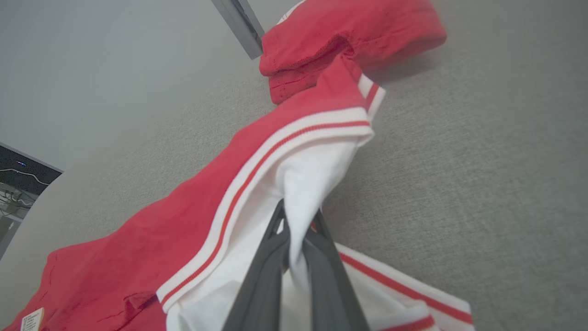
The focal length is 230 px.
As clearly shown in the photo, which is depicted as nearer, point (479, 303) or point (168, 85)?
point (479, 303)

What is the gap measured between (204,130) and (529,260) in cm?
30.6

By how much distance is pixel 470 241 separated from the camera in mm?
113

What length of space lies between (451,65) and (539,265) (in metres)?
0.14

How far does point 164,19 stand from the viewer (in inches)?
21.31

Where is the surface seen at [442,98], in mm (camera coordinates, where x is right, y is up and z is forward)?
(103, 59, 154)

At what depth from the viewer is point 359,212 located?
0.15 metres

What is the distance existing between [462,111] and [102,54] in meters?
0.84

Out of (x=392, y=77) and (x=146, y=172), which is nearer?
(x=392, y=77)

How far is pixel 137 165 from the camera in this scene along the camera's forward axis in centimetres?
32.3

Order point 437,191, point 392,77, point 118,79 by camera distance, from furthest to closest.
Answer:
1. point 118,79
2. point 392,77
3. point 437,191

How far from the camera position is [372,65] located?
0.18 m

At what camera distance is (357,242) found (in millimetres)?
138

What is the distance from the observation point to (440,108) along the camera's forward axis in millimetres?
152

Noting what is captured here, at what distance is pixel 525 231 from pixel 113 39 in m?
0.85

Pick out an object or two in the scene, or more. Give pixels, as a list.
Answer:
- white cloth (303, 183)

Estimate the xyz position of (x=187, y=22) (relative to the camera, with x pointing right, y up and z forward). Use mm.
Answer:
(-264, 397, 548)

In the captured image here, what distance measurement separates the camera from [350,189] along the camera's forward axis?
6.19 inches
